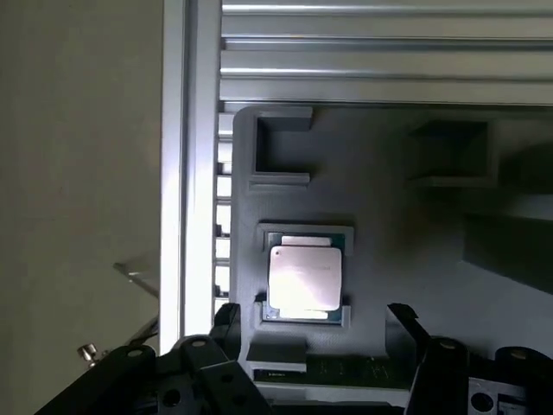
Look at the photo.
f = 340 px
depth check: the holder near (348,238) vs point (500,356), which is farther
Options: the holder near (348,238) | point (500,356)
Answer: the holder near (348,238)
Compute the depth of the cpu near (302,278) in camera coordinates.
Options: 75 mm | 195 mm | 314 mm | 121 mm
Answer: 195 mm
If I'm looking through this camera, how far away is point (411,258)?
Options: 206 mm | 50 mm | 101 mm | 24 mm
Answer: 206 mm
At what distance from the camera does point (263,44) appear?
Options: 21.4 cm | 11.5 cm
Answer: 21.4 cm
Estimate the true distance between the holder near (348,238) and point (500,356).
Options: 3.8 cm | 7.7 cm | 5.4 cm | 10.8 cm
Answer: 10.8 cm
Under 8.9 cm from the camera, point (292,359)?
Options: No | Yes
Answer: No
